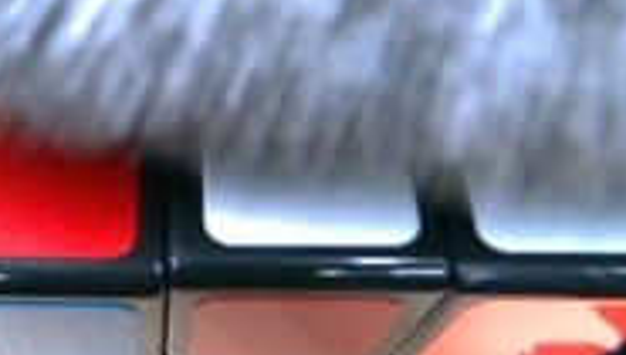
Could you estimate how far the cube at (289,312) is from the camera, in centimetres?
6.8 centimetres
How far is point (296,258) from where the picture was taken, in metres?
0.064 metres
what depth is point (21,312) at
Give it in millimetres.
62 millimetres
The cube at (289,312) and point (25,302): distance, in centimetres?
2.4 centimetres
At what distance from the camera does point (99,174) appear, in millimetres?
64 millimetres
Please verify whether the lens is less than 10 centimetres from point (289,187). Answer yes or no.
yes
